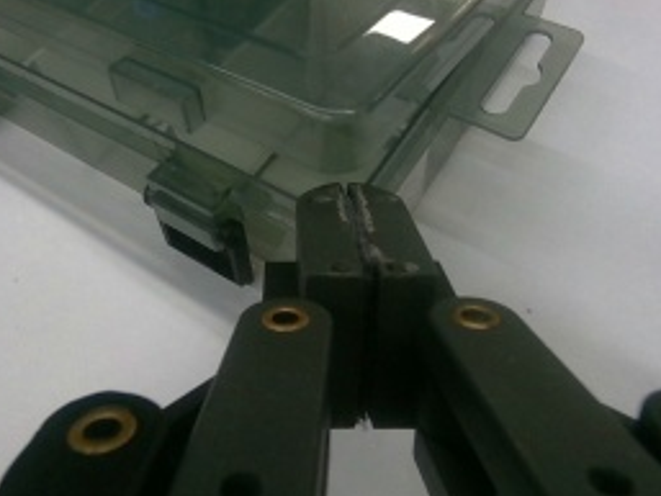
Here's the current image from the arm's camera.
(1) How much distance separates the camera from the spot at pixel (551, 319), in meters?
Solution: 0.14 m
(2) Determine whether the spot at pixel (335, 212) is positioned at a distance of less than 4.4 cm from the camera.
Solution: nope
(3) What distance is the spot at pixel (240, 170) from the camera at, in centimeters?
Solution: 10 cm
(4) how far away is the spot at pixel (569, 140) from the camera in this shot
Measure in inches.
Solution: 7 in
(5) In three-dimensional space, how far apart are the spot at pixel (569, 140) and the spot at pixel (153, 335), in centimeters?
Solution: 13 cm
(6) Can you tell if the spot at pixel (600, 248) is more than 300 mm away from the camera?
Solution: nope
